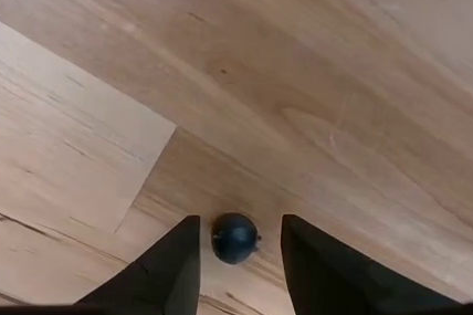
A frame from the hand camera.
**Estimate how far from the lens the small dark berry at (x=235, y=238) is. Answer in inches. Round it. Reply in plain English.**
The distance between the lens and the small dark berry at (x=235, y=238) is 4 in.

